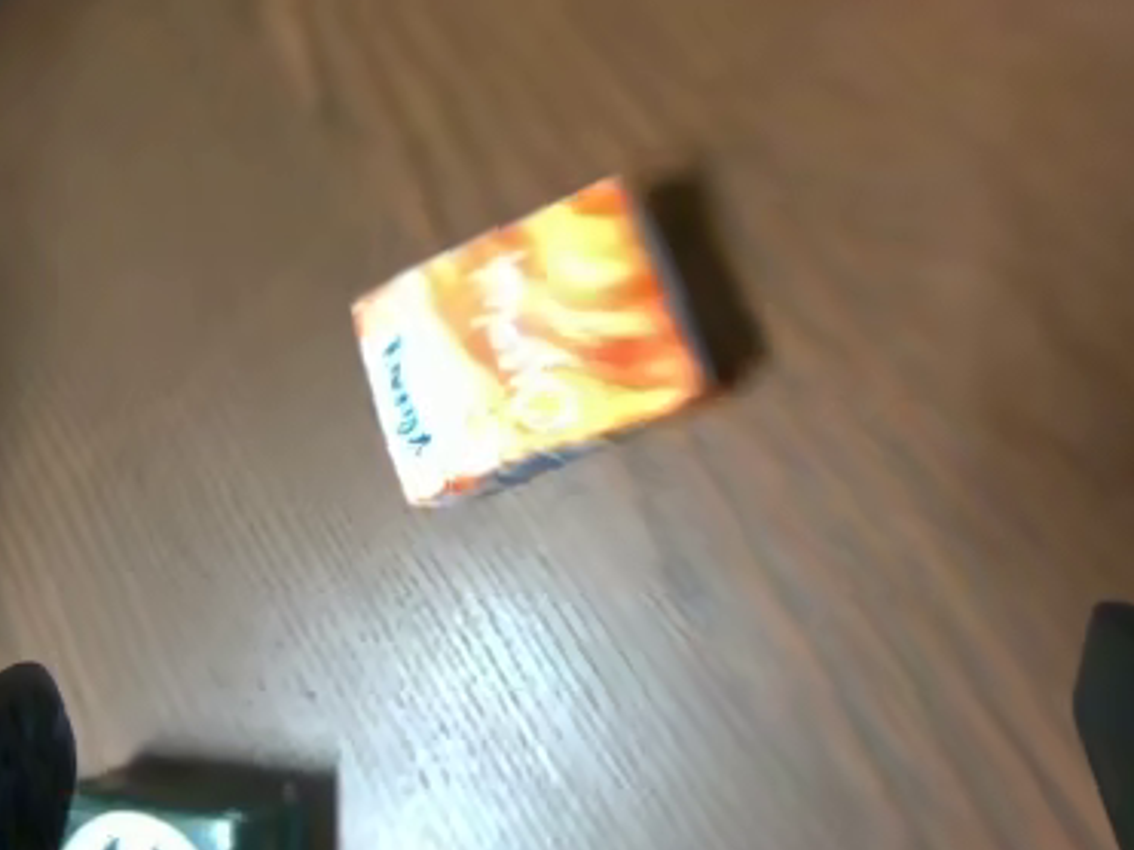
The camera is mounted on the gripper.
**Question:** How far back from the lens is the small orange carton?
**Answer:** 215 mm

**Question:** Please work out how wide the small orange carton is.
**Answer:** 71 mm

